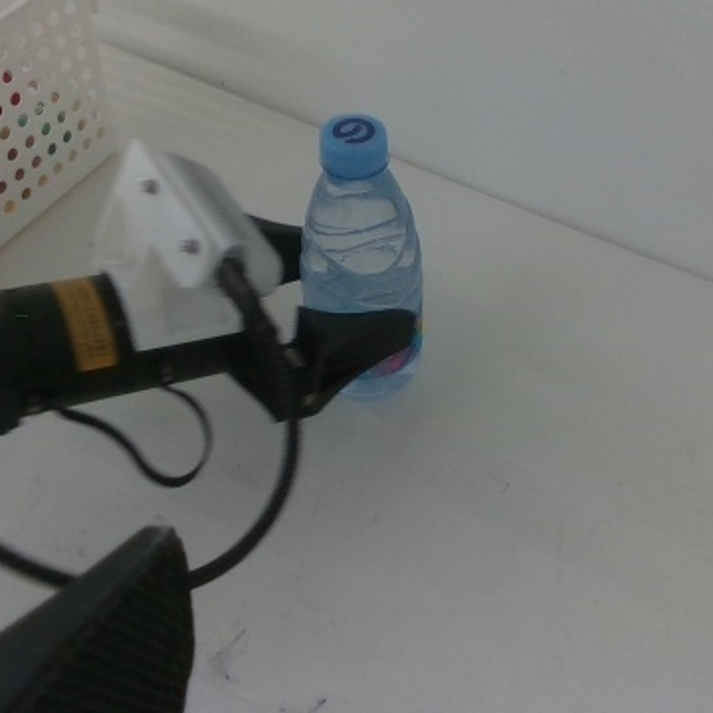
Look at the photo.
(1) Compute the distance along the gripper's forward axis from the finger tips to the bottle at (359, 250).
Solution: Roughly 32.5 cm.
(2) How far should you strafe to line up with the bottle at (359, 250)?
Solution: Left by 3.4 cm.
